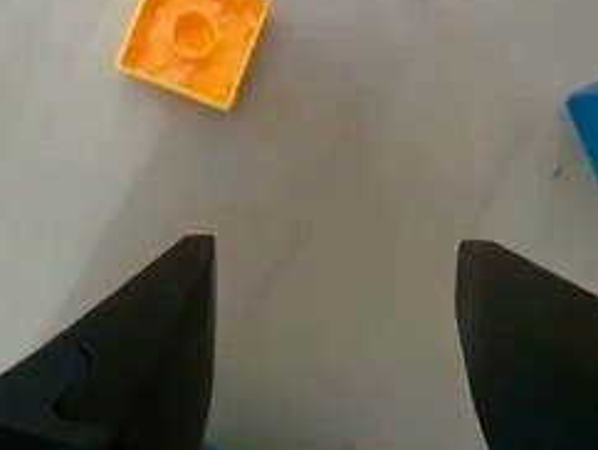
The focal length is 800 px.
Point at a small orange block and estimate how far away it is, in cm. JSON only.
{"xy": [196, 28], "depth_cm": 21.3}
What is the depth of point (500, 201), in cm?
23.6
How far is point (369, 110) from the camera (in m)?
0.234
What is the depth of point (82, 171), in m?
0.231
